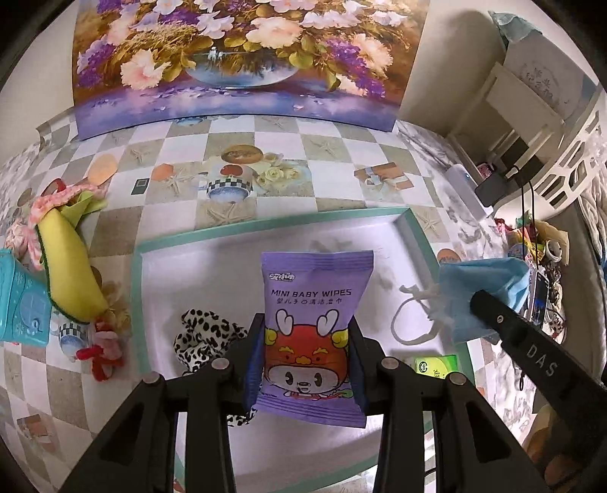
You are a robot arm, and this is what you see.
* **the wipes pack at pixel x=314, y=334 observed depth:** 9.4 cm.
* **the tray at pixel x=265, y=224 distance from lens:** 20.8 cm.
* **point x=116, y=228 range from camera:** 19.4 cm.
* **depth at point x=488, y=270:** 13.1 cm.
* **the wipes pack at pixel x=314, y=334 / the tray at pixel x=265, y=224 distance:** 13.6 cm.
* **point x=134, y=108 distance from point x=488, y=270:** 48.8 cm.
